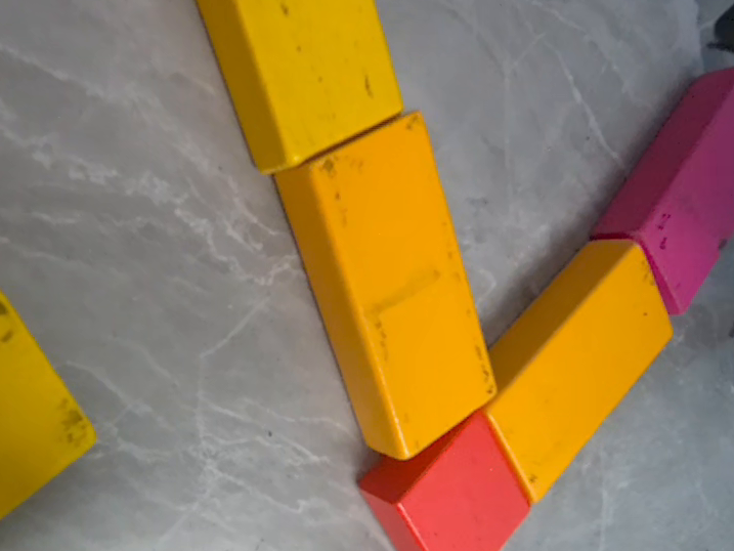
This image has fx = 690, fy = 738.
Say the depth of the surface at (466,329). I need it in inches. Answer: The z-distance from the camera to the surface at (466,329) is 6.1 in.
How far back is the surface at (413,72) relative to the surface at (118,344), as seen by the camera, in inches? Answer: The depth offset of the surface at (413,72) relative to the surface at (118,344) is 1.6 in.
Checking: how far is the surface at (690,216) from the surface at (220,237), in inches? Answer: Taking depth into account, the surface at (690,216) and the surface at (220,237) are 5.1 in apart.
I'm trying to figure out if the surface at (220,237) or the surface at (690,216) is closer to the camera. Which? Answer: Comparing the surface at (220,237) with the surface at (690,216), the nearer to the camera is the surface at (220,237).
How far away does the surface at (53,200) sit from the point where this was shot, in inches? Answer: Measured from the camera, the surface at (53,200) is 4.6 in away.
